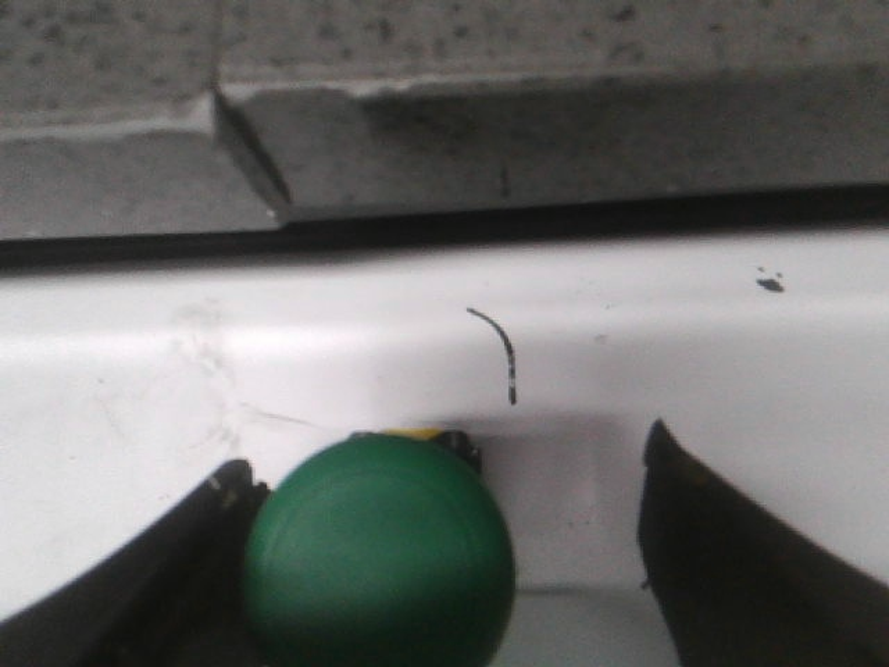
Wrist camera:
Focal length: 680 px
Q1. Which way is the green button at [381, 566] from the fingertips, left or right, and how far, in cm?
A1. 1.1 left

